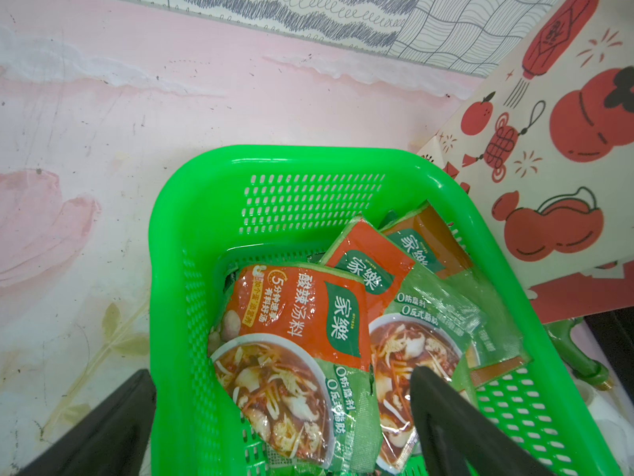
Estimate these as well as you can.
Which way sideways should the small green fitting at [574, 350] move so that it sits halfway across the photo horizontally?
Left
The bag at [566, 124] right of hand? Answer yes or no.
Yes
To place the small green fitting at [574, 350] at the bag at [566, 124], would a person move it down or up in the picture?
Up
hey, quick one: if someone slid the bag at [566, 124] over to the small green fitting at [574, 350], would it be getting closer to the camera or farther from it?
Farther
